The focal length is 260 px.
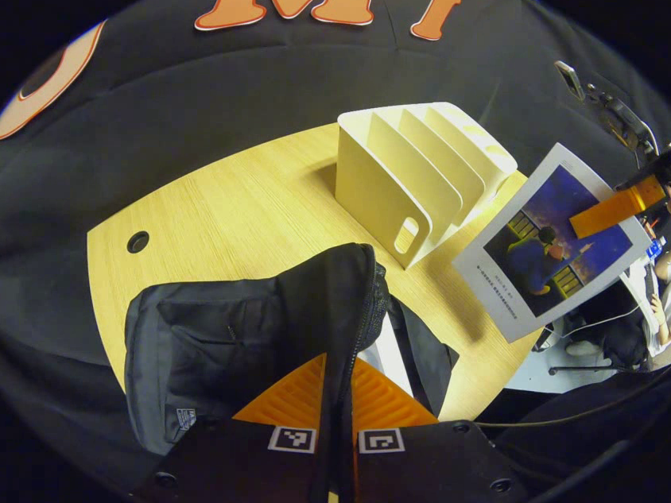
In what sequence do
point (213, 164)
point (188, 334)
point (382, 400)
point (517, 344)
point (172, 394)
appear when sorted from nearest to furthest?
point (382, 400)
point (172, 394)
point (188, 334)
point (517, 344)
point (213, 164)

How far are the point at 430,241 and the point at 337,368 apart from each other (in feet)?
1.336

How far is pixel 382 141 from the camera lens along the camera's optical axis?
0.416 m

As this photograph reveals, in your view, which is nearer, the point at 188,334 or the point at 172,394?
the point at 172,394

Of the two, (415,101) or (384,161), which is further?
(415,101)

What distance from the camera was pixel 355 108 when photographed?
662 millimetres

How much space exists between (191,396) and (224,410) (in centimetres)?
4.6

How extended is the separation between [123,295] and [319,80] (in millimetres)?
676

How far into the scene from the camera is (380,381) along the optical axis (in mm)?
102

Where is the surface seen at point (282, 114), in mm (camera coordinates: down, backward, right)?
(-388, -537, -130)

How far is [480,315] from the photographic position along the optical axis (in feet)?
1.300

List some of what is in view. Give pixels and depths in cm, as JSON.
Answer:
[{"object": "soft black fabric schoolbag", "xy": [242, 326], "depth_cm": 31.3}]

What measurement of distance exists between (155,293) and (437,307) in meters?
0.450

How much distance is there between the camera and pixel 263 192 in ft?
1.662

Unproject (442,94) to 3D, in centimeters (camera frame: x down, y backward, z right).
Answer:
(-63.9, -68.1, 37.8)

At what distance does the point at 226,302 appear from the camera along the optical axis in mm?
329

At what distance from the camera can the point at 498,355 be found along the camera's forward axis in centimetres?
35.3

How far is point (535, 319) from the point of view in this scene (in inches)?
9.65
